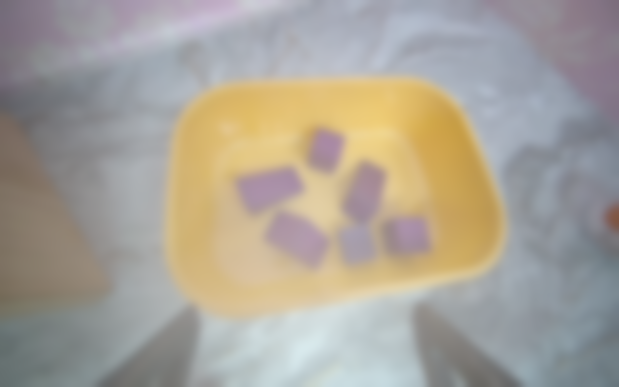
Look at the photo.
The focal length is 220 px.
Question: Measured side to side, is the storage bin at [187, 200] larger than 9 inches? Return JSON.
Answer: {"answer": false}

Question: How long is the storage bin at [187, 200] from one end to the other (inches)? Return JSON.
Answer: {"answer_in": 9.7}

